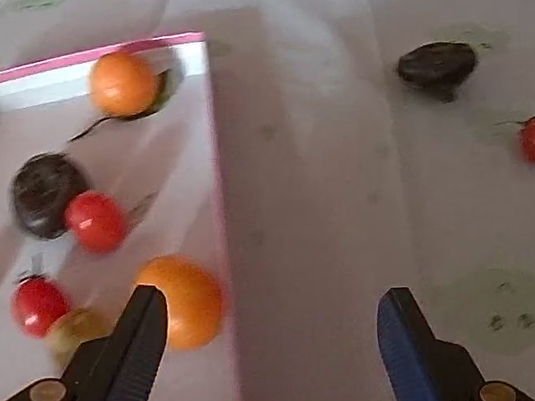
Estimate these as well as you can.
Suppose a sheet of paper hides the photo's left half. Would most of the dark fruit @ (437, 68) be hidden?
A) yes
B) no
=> B) no
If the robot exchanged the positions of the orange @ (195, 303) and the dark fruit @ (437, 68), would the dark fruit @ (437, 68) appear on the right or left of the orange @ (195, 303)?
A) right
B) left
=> B) left
